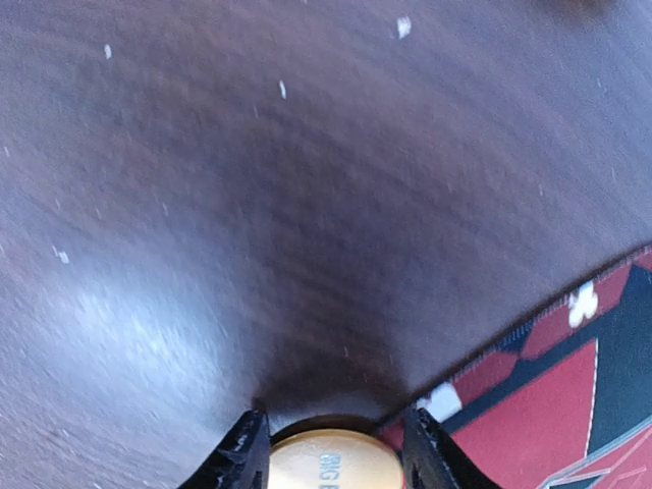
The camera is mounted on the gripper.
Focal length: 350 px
Give the depth of point (101,441) relative to the camera. I need it in mm. Number only.
=> 91
Which is at less depth: point (250,468) or point (361,393)?
=> point (250,468)
Is point (304,360) less than 140 mm out from the lens? Answer yes or no.
=> Yes
